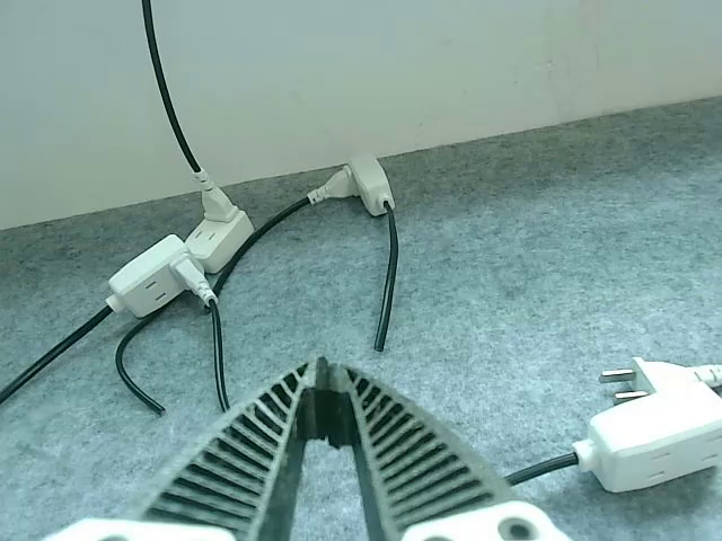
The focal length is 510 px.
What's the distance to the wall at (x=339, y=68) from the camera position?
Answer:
The camera sees the wall at (x=339, y=68) at a depth of 39.8 centimetres.
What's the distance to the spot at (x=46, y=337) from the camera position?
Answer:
The camera sees the spot at (x=46, y=337) at a depth of 31.9 centimetres.
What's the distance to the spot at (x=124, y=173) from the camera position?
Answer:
The camera sees the spot at (x=124, y=173) at a depth of 42.8 centimetres.
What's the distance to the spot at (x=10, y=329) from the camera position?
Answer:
The camera sees the spot at (x=10, y=329) at a depth of 33.1 centimetres.
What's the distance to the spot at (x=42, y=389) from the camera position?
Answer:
The camera sees the spot at (x=42, y=389) at a depth of 28.4 centimetres.
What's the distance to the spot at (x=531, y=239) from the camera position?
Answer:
The camera sees the spot at (x=531, y=239) at a depth of 32.4 centimetres.
